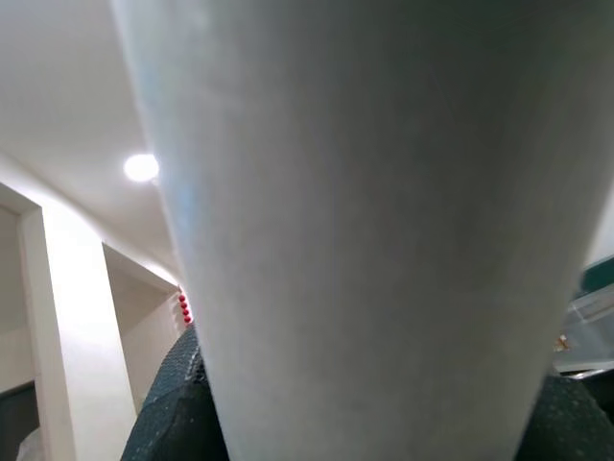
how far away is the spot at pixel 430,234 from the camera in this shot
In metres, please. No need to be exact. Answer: The camera sees the spot at pixel 430,234 at a depth of 0.05 metres.
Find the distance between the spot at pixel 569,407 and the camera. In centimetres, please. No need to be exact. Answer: The spot at pixel 569,407 is at a depth of 7 centimetres.
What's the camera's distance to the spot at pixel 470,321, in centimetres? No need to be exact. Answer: From where the picture was taken, the spot at pixel 470,321 is about 5 centimetres away.
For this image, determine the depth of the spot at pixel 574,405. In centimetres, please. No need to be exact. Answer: In this image, the depth of the spot at pixel 574,405 is roughly 7 centimetres.
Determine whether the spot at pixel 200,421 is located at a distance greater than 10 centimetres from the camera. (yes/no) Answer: no
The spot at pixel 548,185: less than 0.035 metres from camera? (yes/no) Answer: no
